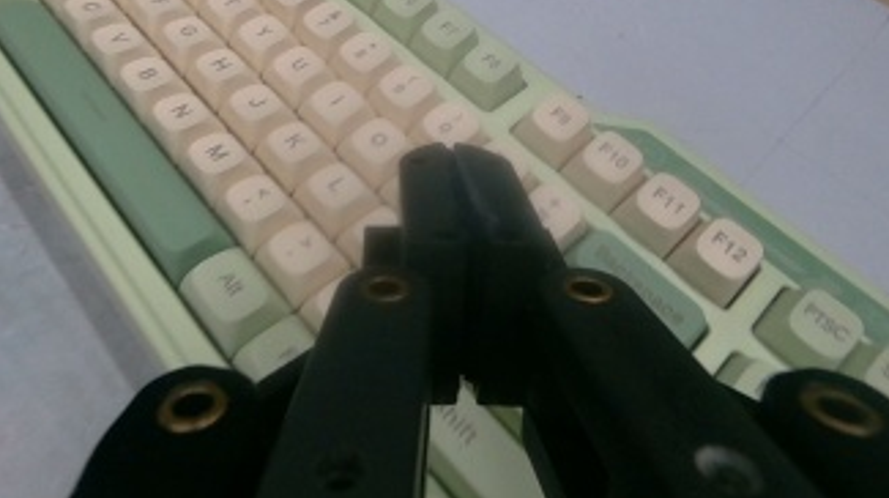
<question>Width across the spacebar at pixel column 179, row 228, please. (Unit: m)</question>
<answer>roughly 0.017 m</answer>
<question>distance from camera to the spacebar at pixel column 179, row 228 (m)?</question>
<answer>roughly 0.148 m</answer>
